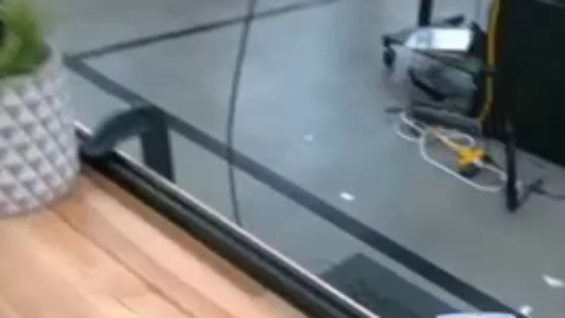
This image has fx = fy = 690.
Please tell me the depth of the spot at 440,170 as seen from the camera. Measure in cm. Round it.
Estimated at 245 cm.
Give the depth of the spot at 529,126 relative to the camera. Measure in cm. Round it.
About 248 cm.
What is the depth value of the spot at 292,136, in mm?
It's 2654 mm away.
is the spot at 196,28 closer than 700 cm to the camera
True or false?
true
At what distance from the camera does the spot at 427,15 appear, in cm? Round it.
332 cm, roughly.
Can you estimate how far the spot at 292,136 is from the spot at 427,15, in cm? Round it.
Somewhere around 112 cm.
